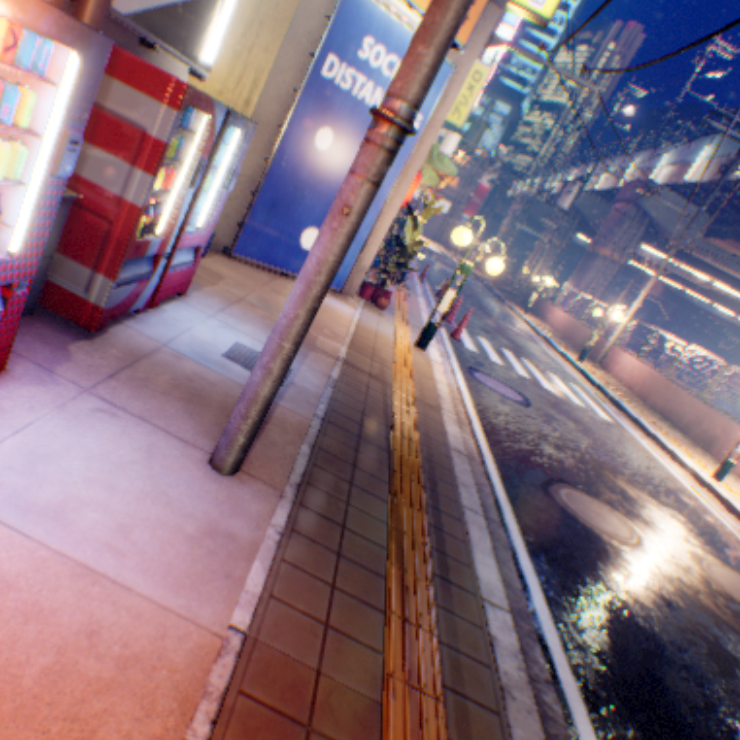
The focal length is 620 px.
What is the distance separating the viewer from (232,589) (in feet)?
9.99

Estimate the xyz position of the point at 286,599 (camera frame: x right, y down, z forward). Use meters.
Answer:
(-0.45, 1.21, 3.20)

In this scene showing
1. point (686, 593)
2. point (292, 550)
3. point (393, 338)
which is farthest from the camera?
point (393, 338)

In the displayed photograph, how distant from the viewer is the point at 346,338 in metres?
9.25

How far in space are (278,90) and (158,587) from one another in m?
8.58

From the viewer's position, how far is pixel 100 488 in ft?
10.5

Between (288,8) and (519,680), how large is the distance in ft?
29.9

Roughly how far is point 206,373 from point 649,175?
40.2 metres

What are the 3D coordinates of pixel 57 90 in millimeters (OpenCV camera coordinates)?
(-1626, -1443, 3083)

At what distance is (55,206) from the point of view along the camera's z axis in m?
3.38

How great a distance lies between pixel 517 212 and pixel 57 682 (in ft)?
186

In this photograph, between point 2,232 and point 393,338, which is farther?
point 393,338

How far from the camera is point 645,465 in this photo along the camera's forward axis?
13.0m

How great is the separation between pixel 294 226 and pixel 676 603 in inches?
303

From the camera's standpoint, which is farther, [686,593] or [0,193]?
[686,593]

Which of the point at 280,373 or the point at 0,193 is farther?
the point at 280,373

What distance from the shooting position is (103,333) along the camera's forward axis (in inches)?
199

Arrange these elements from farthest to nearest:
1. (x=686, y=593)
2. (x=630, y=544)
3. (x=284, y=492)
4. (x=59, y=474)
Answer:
(x=630, y=544)
(x=686, y=593)
(x=284, y=492)
(x=59, y=474)

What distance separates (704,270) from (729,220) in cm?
488

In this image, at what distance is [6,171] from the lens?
3068 mm

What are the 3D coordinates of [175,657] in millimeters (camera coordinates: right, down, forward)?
(-819, 1204, 2487)

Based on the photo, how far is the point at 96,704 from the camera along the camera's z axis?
2.12 m

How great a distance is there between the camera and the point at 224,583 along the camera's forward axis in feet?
10.0
